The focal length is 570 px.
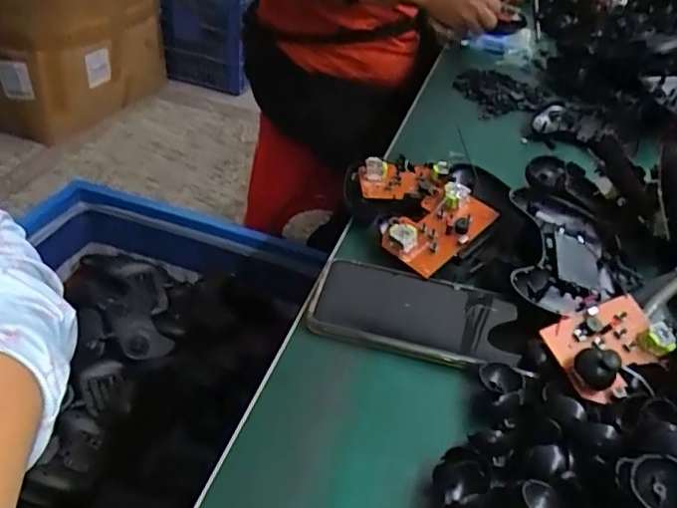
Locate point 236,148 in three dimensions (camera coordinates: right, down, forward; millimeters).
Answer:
(-407, -419, 2278)

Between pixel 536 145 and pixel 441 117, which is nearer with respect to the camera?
pixel 536 145

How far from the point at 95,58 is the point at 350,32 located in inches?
53.26

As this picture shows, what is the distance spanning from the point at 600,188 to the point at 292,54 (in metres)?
0.623

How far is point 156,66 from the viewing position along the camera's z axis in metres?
2.385

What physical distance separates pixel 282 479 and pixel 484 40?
90.7 cm

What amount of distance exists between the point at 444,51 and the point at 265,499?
969 mm

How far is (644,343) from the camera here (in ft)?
1.266

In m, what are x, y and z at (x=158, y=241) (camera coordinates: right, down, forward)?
(-0.352, -0.024, 1.119)

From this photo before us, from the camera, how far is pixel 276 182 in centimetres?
126.8

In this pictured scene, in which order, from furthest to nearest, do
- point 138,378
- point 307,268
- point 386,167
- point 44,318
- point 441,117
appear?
point 307,268 > point 138,378 > point 441,117 > point 386,167 > point 44,318

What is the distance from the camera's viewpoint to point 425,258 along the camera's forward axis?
0.449 m

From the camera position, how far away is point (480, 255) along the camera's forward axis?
1.544 feet

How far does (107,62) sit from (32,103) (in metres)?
0.287

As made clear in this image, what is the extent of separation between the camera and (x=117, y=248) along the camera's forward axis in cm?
114.8

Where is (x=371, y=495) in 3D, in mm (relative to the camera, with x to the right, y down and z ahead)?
(18, 131, 309)

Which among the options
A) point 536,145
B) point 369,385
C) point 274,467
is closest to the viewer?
point 274,467

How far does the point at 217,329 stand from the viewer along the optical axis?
1.010 meters

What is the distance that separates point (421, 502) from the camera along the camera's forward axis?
0.310m

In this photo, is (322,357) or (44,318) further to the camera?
(322,357)

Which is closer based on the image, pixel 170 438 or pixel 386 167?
pixel 386 167

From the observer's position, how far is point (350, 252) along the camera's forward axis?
45.4 cm

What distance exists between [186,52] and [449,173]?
88.40 inches
